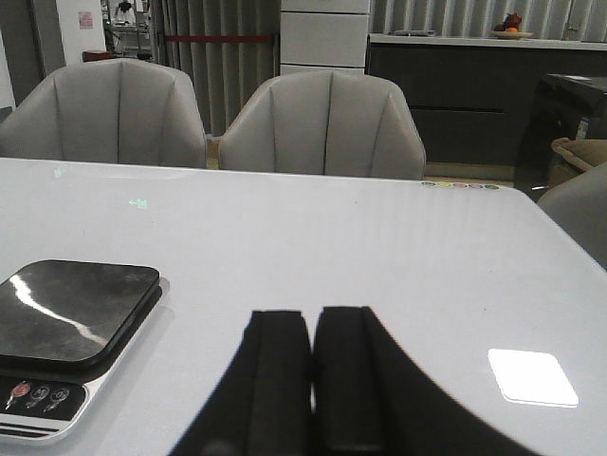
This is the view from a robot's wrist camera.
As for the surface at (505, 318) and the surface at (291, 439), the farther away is the surface at (505, 318).
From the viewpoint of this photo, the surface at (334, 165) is 1172 mm away.
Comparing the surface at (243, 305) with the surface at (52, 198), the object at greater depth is the surface at (52, 198).
